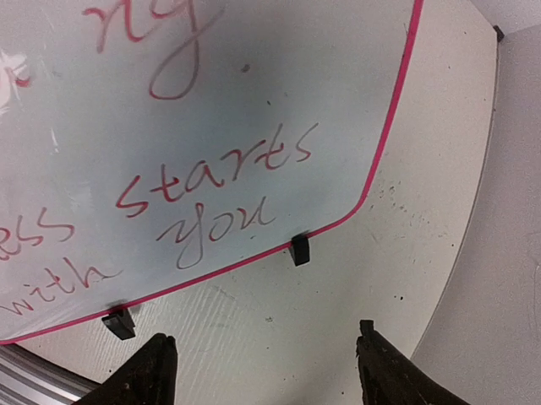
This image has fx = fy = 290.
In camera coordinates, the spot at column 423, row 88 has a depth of 297 mm.
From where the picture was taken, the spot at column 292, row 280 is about 261 mm away.
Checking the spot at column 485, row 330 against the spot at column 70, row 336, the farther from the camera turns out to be the spot at column 485, row 330.
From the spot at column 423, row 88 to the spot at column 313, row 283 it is 261 mm.
